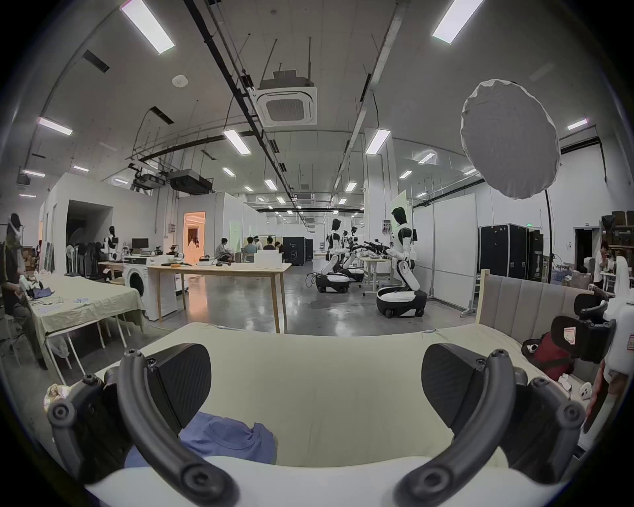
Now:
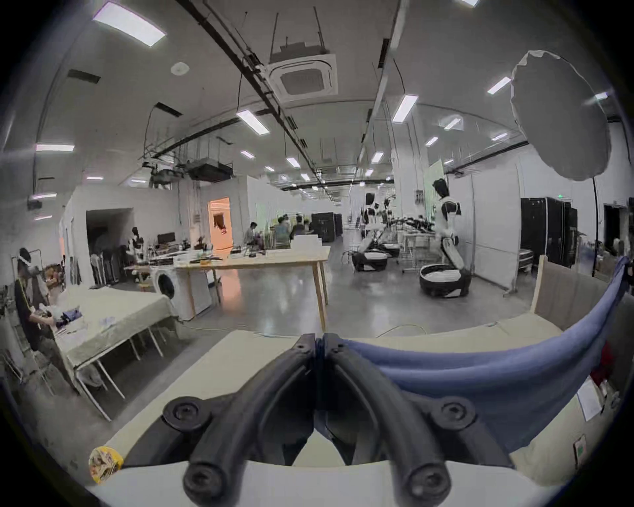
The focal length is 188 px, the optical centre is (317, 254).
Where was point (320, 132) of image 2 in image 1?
[300, 159]
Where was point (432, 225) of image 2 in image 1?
[387, 248]
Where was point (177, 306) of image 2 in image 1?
[145, 303]
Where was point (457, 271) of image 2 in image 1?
[412, 293]
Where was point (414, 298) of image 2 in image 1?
[370, 318]
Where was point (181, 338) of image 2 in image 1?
[146, 334]
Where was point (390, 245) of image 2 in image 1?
[355, 270]
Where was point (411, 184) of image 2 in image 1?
[380, 213]
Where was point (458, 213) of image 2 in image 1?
[414, 239]
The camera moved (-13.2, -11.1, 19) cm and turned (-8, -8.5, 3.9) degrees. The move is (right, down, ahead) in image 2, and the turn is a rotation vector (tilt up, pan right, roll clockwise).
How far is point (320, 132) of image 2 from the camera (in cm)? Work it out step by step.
In image 1: (300, 159)
Lens distortion: too large to triangulate
Depth by eye ≈ 690.8 cm
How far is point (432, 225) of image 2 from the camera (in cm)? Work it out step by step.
In image 1: (387, 248)
Lens distortion: too large to triangulate
Depth by eye ≈ 192.4 cm
